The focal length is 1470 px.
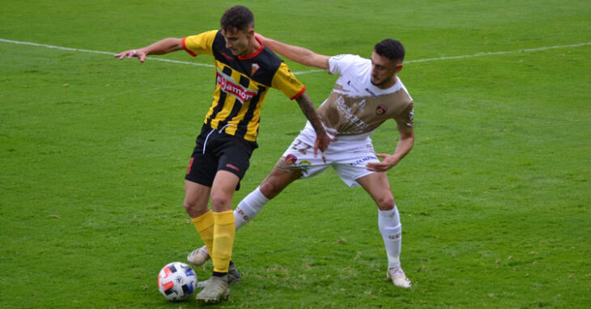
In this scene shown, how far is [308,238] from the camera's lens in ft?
48.1

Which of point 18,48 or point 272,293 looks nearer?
point 272,293

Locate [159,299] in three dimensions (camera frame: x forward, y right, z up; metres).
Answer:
(11.82, -1.10, -1.17)

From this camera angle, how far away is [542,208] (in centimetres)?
1620

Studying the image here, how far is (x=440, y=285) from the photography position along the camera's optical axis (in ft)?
40.9

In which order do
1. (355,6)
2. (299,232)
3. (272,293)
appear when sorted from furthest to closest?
(355,6) → (299,232) → (272,293)

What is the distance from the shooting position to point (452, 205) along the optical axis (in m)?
16.5

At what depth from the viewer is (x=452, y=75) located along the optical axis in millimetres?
29766

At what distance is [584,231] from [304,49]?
13.1 feet

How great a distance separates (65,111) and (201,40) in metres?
12.6

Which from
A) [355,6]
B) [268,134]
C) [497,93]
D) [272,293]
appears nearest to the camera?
[272,293]

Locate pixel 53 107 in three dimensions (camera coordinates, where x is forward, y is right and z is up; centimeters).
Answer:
(2506, -414, 81)

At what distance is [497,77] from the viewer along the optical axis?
96.2 feet

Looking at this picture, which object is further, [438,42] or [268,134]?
[438,42]

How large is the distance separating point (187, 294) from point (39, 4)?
35444mm

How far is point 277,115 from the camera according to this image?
24484 millimetres

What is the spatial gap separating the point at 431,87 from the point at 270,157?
8.43m

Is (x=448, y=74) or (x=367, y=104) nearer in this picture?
(x=367, y=104)

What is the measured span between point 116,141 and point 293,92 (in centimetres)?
999

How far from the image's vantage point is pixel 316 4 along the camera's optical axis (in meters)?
49.5

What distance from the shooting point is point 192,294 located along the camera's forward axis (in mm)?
11898

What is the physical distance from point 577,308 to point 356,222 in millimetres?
4402

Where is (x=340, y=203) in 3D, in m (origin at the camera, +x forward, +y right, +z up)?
(16.83, 0.51, -0.56)
